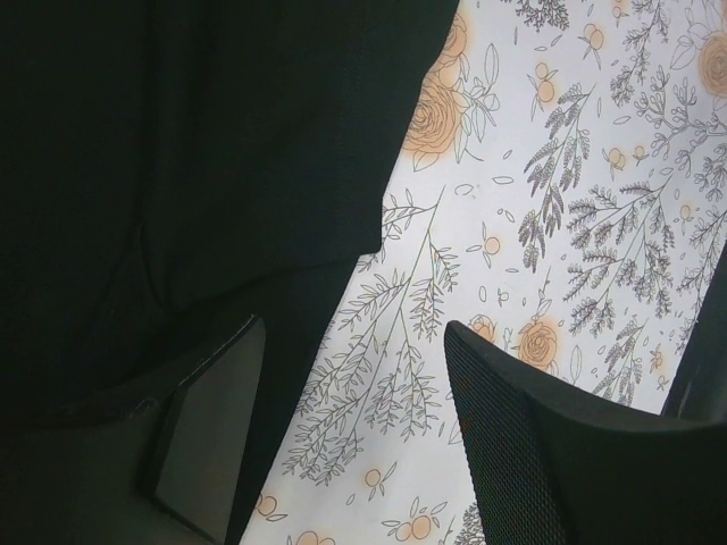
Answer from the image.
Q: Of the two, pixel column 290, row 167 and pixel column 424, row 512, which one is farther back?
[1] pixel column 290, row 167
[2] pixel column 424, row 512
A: [2] pixel column 424, row 512
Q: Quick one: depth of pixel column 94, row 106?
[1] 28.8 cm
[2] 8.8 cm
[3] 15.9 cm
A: [3] 15.9 cm
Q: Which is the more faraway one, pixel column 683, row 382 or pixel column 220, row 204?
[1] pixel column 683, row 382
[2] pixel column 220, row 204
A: [1] pixel column 683, row 382
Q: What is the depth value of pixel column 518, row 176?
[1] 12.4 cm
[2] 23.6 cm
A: [2] 23.6 cm
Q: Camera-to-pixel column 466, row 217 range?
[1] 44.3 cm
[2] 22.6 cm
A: [2] 22.6 cm
